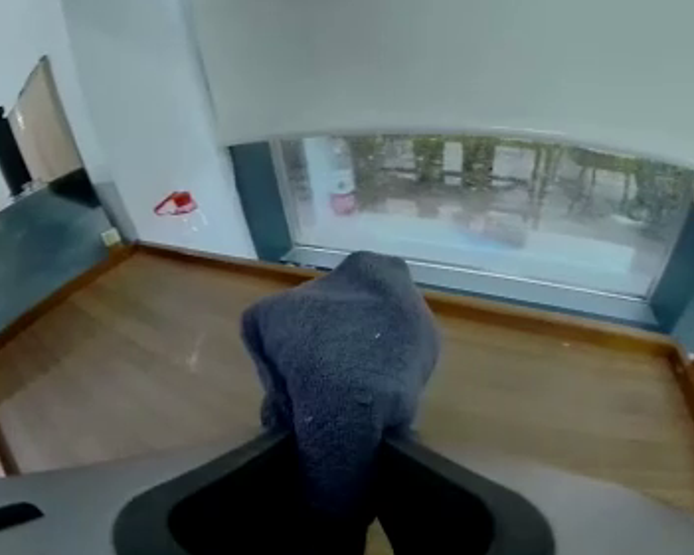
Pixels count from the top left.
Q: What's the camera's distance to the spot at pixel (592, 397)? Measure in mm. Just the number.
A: 155
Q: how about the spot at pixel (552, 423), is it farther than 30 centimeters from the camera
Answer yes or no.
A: No
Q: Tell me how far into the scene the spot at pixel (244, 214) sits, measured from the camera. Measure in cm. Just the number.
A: 63.7
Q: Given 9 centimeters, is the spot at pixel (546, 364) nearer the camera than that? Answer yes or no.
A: No
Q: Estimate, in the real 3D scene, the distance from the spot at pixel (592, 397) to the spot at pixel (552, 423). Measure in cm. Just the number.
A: 3.9
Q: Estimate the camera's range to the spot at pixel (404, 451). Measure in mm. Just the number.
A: 76
